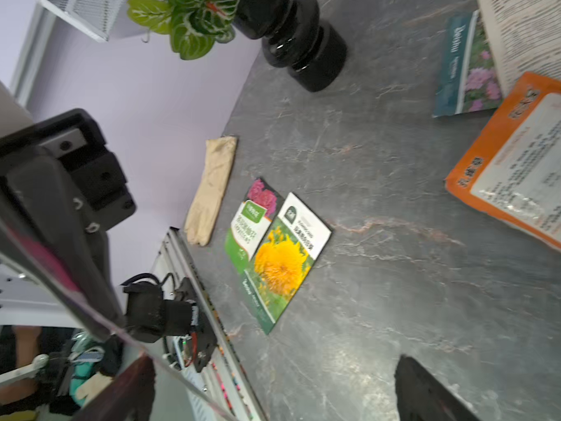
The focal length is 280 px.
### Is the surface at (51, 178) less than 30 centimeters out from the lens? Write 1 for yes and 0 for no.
1

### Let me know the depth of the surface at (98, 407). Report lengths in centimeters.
7.0 centimeters or so.

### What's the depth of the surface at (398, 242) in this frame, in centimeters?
About 29.8 centimeters.

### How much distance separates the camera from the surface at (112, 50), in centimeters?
It's roughly 58.8 centimeters from the lens.

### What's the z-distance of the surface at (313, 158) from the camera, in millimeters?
The surface at (313, 158) sits about 430 millimeters away.

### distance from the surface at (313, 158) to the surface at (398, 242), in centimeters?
About 18.5 centimeters apart.

